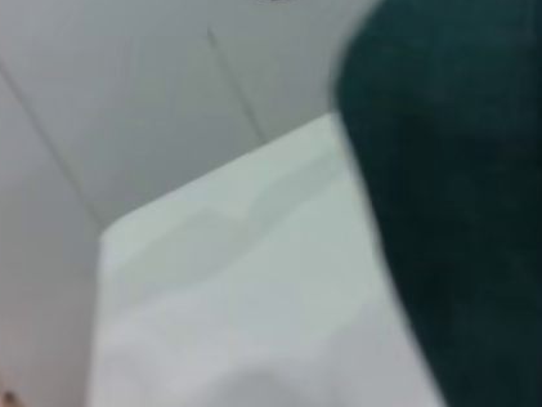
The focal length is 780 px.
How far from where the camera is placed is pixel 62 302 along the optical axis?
1.639 m

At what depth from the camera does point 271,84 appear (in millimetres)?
1506

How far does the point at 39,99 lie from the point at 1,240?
1.005ft

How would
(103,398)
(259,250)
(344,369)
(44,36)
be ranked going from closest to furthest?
1. (344,369)
2. (103,398)
3. (259,250)
4. (44,36)

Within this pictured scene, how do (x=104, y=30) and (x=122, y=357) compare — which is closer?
(x=122, y=357)

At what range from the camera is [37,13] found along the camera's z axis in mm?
1424

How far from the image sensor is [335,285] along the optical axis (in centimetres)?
46.2

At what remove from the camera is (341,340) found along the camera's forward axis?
41.2cm

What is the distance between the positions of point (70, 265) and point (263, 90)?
54.0 centimetres

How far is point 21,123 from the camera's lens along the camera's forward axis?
4.905ft

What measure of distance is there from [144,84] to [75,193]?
265 mm

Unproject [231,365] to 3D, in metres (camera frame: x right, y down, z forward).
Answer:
(-0.022, 0.090, 0.435)

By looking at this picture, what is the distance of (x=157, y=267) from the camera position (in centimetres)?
59.0

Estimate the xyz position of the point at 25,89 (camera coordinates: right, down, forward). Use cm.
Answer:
(-46.6, -21.6, 147.2)

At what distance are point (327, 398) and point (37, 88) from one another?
1234 mm

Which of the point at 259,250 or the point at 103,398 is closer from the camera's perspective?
the point at 103,398

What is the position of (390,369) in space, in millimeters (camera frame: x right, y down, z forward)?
(57, 79, 375)

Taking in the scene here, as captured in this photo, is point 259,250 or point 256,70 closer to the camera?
point 259,250

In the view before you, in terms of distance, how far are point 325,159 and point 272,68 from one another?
0.886 metres

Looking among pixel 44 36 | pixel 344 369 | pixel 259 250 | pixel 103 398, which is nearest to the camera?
pixel 344 369

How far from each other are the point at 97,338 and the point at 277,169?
220 millimetres

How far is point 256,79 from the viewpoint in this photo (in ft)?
4.924

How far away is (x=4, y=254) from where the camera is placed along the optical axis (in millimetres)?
1590
